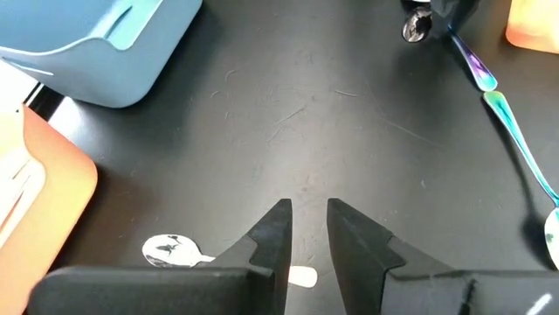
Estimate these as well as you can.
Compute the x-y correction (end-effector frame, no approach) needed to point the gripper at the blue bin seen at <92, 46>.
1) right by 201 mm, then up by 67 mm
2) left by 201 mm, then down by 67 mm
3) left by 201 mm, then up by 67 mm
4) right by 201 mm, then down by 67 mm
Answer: 3
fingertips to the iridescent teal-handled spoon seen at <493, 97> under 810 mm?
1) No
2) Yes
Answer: 2
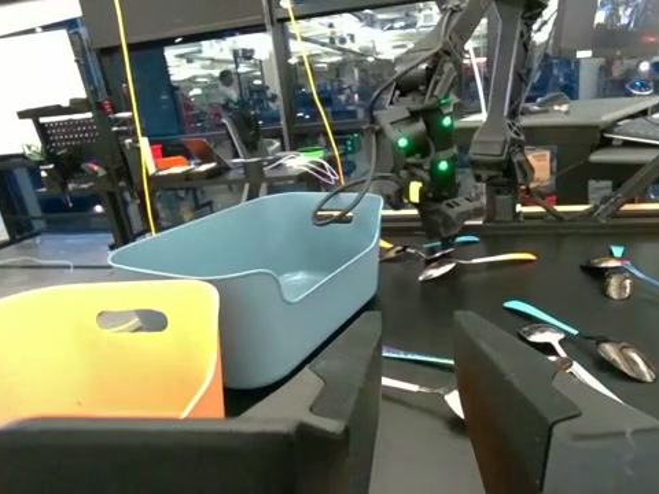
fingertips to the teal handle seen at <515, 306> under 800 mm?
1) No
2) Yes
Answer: 2
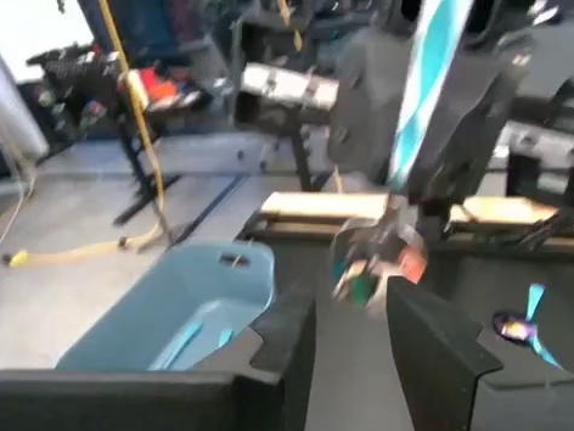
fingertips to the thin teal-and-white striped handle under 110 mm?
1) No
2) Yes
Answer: 2
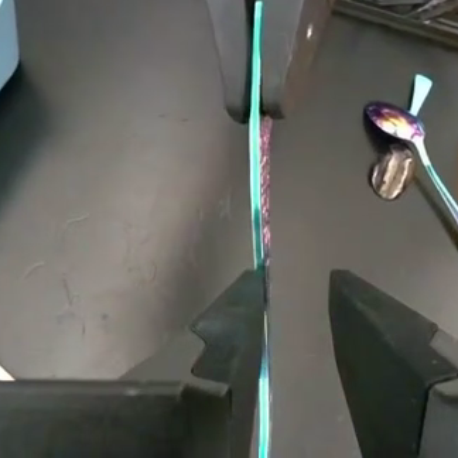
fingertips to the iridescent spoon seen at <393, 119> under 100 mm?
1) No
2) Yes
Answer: 1
